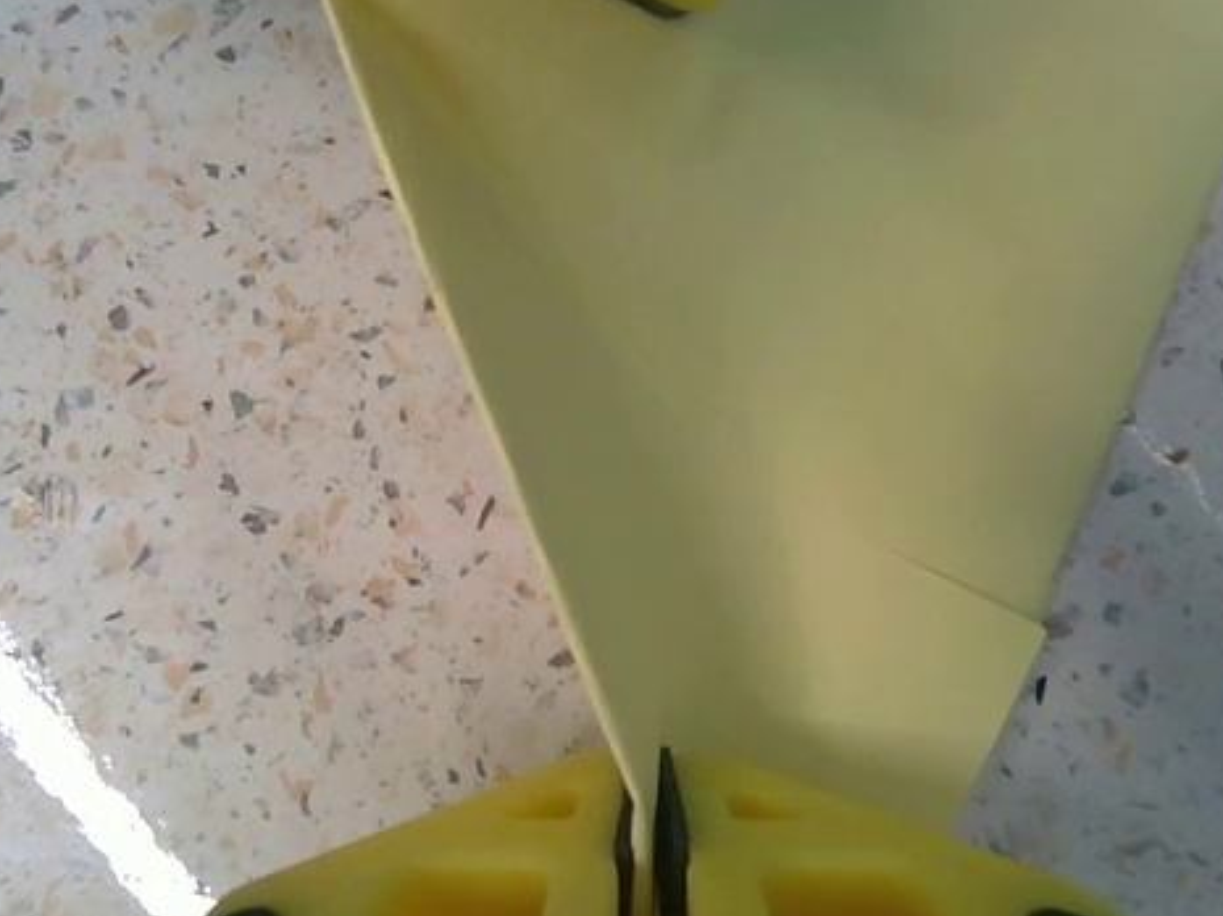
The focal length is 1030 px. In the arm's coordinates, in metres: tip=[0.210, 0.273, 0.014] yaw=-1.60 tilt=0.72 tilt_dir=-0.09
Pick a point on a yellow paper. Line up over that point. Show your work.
Yellow paper: at (803, 267)
Where the gripper would land: (646, 796)
Error right in the image: about 0.017 m
Error up in the image: about 0.055 m
Image right, in the arm's axes = (cos(yaw), sin(yaw)) = (cos(-1.60), sin(-1.60)) = (-0.029, -1.000)
Image up, in the arm's axes = (-sin(yaw), cos(yaw)) = (1.000, -0.029)
Move = error right * image right + error up * image up = 0.017 * (-0.029, -1.000) + 0.055 * (1.000, -0.029) = (0.055, -0.019) m
Goal = tip + move = (0.210, 0.273) + (0.055, -0.019) = (0.265, 0.254) m
Distance to move = sqrt(0.055^2 + (-0.019)^2) = 0.058 m
Already lined up (within 0.02 m)? 0.058 >= 0.02, so no
